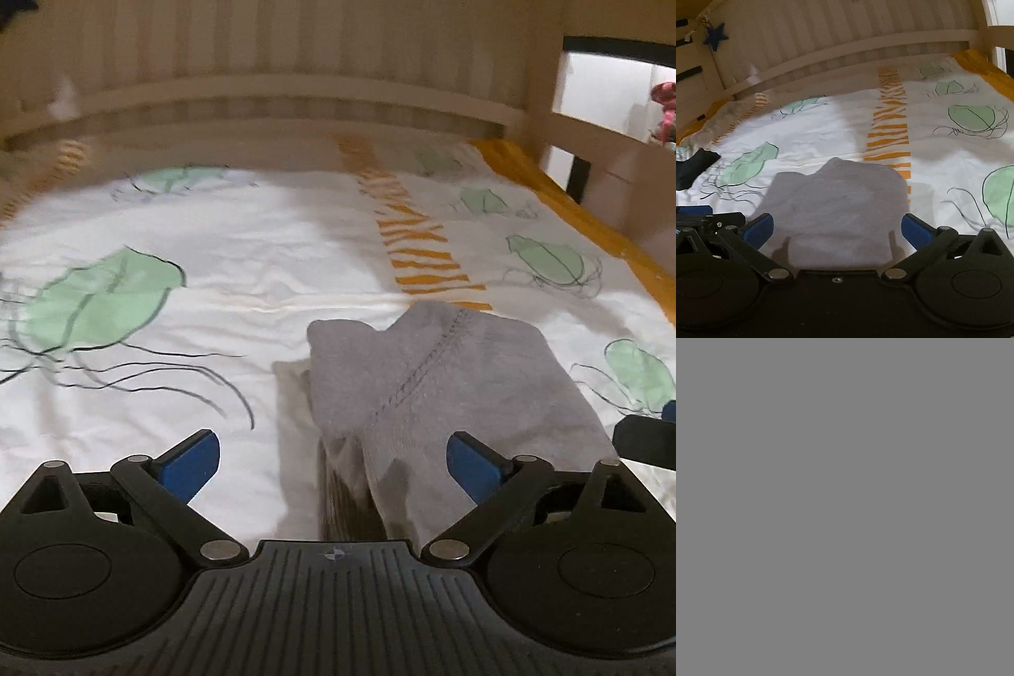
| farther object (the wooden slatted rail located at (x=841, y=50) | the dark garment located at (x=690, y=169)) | the wooden slatted rail |
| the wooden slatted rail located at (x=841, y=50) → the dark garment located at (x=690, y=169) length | 985 mm |
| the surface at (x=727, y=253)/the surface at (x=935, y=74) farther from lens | the surface at (x=935, y=74) |
